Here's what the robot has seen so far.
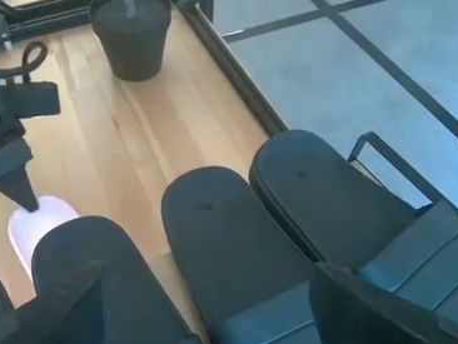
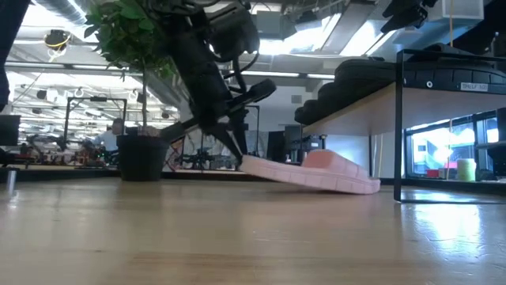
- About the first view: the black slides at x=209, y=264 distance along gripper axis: 15.5 centimetres
